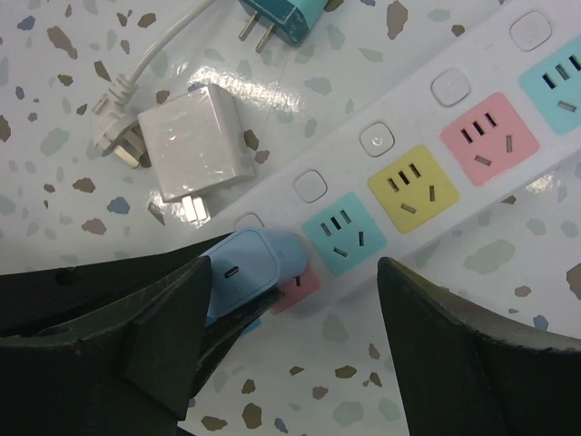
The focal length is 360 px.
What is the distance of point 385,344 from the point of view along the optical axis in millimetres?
219

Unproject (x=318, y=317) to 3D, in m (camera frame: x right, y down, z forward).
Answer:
(0.013, 0.060, 0.227)

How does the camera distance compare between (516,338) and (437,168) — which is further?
(437,168)

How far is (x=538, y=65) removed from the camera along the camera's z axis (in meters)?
0.162

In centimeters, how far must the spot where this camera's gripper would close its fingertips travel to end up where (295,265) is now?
1.9

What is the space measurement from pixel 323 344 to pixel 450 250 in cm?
9.8

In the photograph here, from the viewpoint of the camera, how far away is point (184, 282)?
0.114 m

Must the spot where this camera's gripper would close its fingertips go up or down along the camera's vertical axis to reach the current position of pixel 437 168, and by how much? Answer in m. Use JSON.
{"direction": "up", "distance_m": 0.045}

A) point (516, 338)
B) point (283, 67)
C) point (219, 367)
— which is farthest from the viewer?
point (219, 367)

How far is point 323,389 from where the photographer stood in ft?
0.757

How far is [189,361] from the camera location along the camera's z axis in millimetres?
120

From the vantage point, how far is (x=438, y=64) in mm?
172

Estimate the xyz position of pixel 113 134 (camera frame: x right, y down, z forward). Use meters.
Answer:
(-0.112, -0.054, 0.216)

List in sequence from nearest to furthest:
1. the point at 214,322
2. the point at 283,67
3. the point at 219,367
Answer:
the point at 214,322 → the point at 283,67 → the point at 219,367

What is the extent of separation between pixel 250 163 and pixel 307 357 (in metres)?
0.129

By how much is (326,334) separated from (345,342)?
0.042 feet

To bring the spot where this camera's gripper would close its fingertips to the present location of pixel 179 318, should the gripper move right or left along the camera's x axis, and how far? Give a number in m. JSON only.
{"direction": "left", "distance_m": 0.035}

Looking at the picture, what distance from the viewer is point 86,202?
0.258m

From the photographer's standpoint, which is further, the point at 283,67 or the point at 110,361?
the point at 283,67

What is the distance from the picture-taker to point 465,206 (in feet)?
0.562

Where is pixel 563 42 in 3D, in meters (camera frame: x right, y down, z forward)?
(0.120, -0.082, 0.160)

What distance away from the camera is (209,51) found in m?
0.227

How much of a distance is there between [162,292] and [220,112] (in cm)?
12.8

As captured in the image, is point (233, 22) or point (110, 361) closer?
point (110, 361)

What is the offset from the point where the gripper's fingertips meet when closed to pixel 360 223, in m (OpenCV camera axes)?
(0.034, -0.018, 0.034)

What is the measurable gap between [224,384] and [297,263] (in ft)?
0.423

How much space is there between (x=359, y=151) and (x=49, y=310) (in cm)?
15.0
